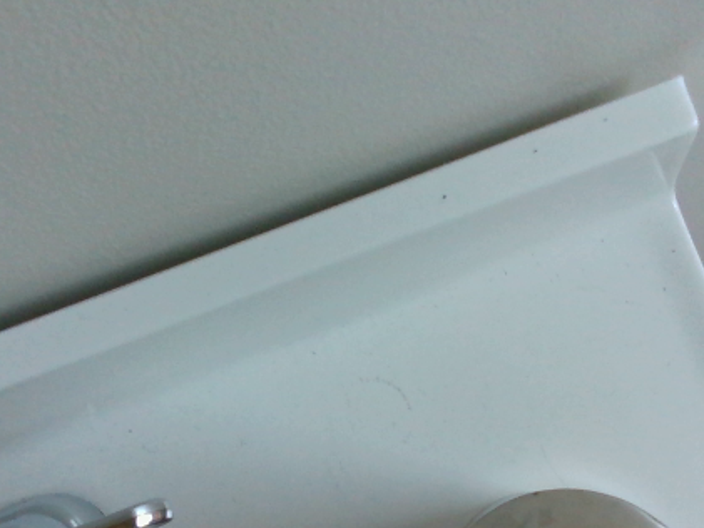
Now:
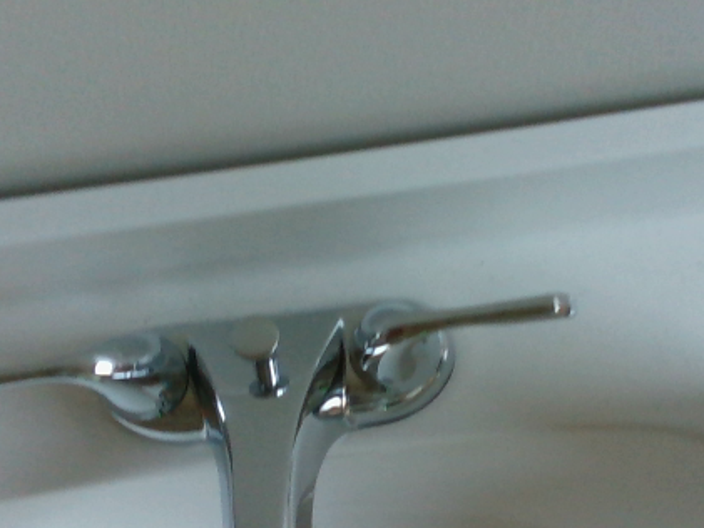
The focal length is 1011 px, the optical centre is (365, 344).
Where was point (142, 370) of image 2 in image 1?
out of view
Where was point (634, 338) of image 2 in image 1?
[308, 479]
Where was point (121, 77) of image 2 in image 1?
out of view
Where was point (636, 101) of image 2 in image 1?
[217, 243]
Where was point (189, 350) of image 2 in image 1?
out of view
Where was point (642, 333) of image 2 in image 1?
[316, 472]
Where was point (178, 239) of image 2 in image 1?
out of view
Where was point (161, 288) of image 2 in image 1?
out of view
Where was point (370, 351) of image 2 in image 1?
out of view
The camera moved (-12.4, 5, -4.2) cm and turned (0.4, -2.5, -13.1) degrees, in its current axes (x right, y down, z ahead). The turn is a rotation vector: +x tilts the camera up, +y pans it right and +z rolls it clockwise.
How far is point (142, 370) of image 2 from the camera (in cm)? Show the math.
Match in image 1: out of view, so can't triangulate
Depth by eye ≈ 36.9 cm
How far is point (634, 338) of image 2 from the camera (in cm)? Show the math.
Match in image 1: (308, 479)
Lens distortion: small
Corrected for the turn = (308, 479) rotated by (-0.4, 2.5, 13.1) degrees = (322, 474)
Disparity in x = 322 − 634 = -312 px
Pixels from centre = 322 − 365 = -43 px
Depth = (focal length × move right − pixels from centre × move ahead) ÷ disparity = (1011 × (-12.4) − (-43) × (-4.2)) ÷ (-312) = (-12536.4 − 180.6) ÷ (-312) = -12717 ÷ (-312) = 40.8 cm
